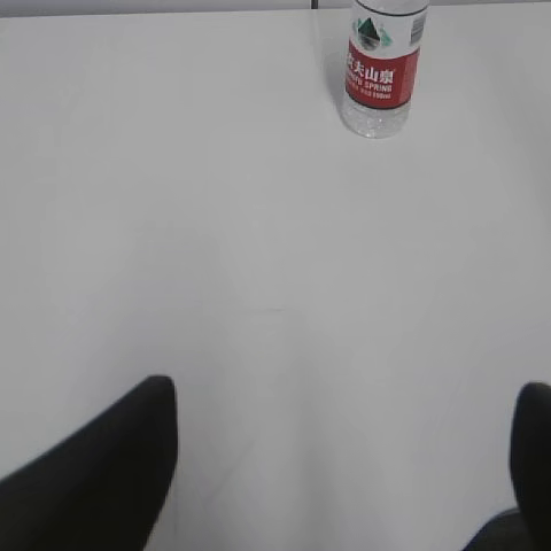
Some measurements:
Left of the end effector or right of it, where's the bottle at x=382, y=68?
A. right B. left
A
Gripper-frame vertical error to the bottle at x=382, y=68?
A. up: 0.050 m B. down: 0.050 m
A
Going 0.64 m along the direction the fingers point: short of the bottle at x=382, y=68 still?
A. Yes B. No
B
